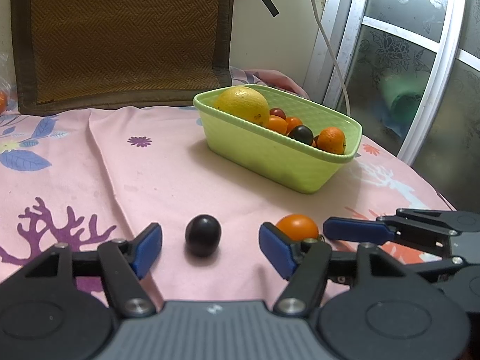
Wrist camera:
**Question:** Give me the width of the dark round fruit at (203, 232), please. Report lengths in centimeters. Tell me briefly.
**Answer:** Close to 2.1cm.

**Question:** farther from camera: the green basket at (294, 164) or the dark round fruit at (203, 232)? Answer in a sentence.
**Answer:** The green basket is further.

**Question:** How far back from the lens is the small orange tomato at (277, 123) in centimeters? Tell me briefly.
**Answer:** 30.6cm, roughly.

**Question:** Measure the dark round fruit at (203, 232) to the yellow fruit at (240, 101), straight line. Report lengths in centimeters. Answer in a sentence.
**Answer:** That's roughly 14.9cm.

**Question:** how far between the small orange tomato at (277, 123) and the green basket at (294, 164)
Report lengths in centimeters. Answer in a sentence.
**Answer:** I'd say 10.3cm.

